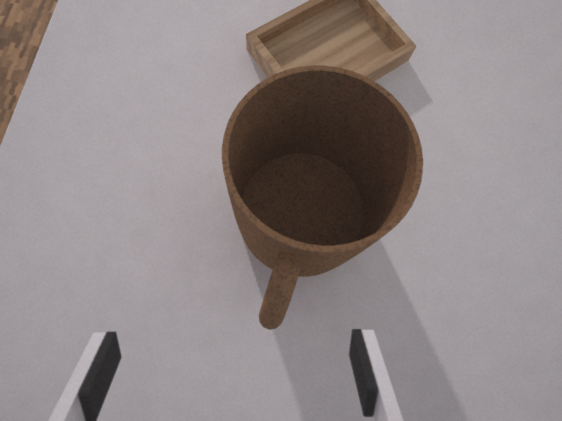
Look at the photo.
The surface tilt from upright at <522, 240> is 90 deg.
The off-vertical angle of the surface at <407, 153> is 0 deg.
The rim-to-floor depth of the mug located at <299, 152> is 3 in.
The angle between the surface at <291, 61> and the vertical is 90 deg.
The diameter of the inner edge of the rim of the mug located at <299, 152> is 3 in.
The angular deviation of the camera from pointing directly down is 16 deg.
